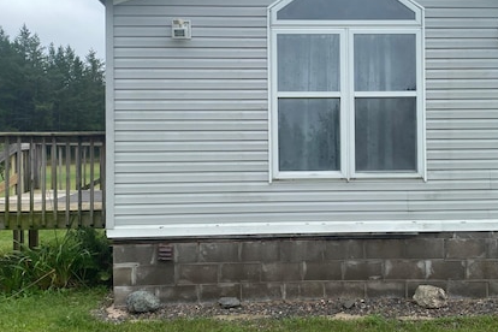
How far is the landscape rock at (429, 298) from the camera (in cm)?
469.5
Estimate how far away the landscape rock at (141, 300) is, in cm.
457.0
